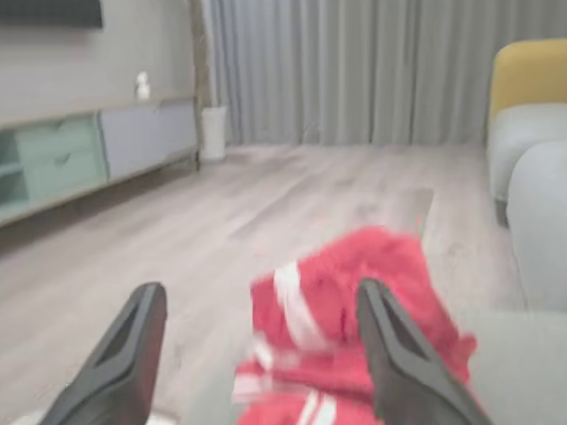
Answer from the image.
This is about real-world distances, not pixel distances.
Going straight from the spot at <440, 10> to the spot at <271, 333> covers 3.72 meters.
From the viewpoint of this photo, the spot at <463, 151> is 3.44 meters away.
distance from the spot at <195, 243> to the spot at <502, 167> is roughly 1.19 meters
